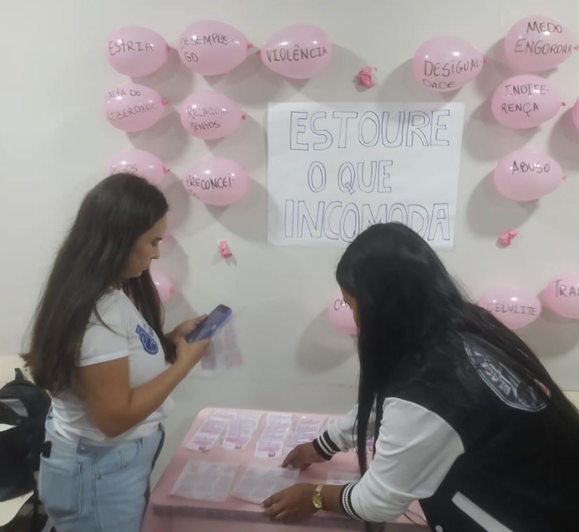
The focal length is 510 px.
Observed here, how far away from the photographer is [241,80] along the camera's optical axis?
1610mm

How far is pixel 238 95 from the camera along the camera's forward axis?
1623 millimetres

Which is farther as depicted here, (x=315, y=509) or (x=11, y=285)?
(x=11, y=285)

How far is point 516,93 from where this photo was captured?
1.44m

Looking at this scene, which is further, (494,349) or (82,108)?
(82,108)

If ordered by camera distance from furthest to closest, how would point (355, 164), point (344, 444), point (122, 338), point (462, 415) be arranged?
point (355, 164) → point (344, 444) → point (122, 338) → point (462, 415)

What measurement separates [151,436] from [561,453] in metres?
0.93

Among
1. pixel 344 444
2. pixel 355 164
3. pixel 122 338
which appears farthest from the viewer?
pixel 355 164

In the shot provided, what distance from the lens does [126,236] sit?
1154mm

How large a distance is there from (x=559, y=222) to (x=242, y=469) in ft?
4.04

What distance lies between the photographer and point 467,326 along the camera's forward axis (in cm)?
101

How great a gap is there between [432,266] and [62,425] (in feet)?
3.06

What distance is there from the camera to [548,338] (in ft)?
5.64

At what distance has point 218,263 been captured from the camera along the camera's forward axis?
5.80 feet

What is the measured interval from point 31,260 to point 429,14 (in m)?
1.58

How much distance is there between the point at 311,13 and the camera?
1543 millimetres

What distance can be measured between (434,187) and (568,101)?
1.52 feet

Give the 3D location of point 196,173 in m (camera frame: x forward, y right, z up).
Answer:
(1.59, -0.29, 0.29)

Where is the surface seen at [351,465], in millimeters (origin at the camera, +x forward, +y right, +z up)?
(1424, 174, -556)

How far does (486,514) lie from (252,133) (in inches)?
48.4

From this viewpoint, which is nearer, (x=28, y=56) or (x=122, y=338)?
(x=122, y=338)

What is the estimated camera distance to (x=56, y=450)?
3.99 feet

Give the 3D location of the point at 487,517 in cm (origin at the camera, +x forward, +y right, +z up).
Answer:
(99, 38, -48)
